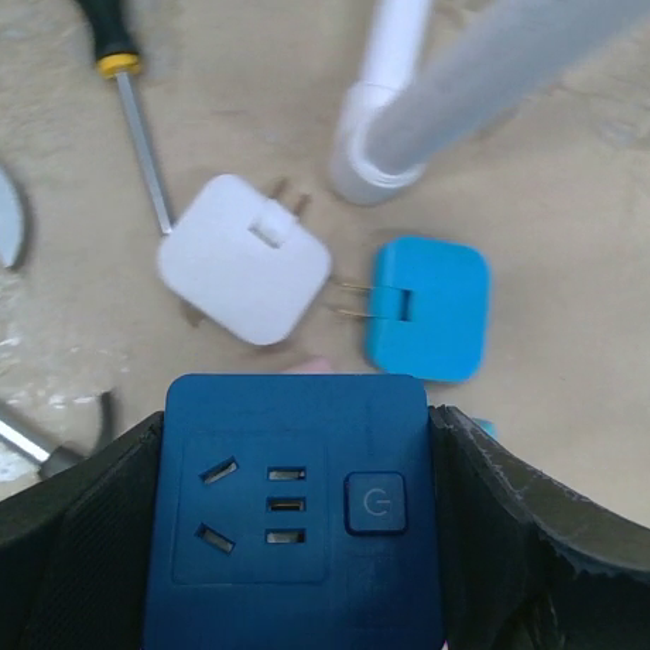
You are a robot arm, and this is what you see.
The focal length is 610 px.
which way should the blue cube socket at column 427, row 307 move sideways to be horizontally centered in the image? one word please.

Left

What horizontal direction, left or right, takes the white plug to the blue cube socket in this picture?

Right

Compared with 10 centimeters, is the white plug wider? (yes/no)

No

